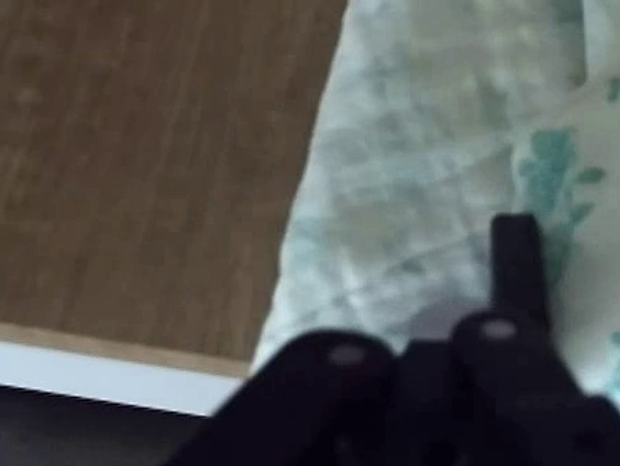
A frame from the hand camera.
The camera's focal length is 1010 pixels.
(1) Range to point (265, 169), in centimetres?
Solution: ~18.2 cm
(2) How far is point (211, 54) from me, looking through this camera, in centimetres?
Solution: ~19.1 cm
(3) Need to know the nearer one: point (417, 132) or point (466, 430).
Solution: Point (466, 430)
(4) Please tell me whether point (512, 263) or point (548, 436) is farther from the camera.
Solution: Point (512, 263)
